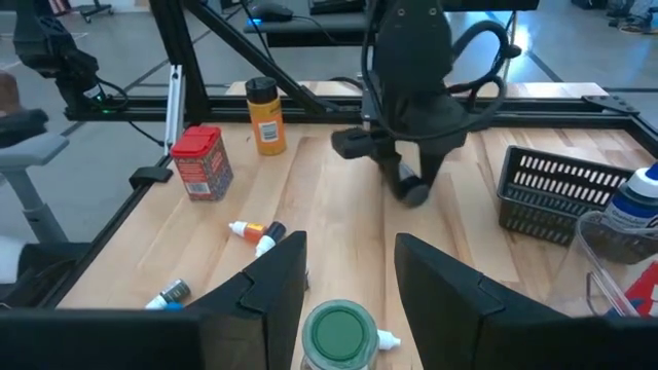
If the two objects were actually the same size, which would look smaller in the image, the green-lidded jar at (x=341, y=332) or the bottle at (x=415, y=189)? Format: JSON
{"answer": "the bottle"}
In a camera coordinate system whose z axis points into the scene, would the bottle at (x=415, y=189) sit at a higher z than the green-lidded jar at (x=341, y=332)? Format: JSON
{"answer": "yes"}
